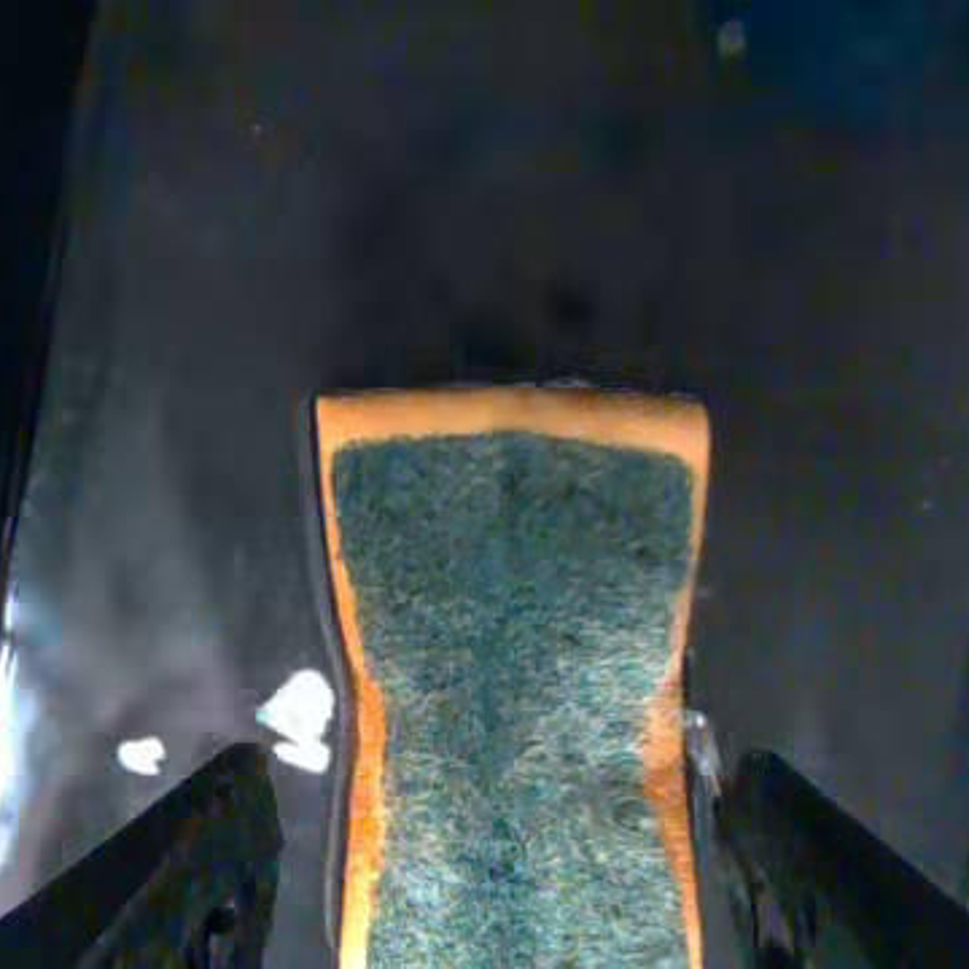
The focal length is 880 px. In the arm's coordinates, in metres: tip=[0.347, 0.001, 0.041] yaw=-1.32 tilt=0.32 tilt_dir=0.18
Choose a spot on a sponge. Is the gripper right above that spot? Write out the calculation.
Sponge: pixel (518, 647)
Where the gripper would land: (490, 732)
Offset right in the picture ~ 0.004 m
Offset up in the picture ~ 0.011 m
Picture right, in the arm's axes = (cos(yaw), sin(yaw)) = (cos(-1.32), sin(-1.32)) = (0.248, -0.969)
Picture up, in the arm's axes = (-sin(yaw), cos(yaw)) = (0.969, 0.248)
Move = offset right * picture right + offset up * picture up = 0.004 * (0.248, -0.969) + 0.011 * (0.969, 0.248) = (0.012, -0.001) m
New position = tip + move = (0.347, 0.001) + (0.012, -0.001) = (0.359, 0.000) m
Length of the move = sqrt(0.012**2 + (-0.001)**2) = 0.012 m
Lined up (within 0.02 m)? 0.012 < 0.02, so yes
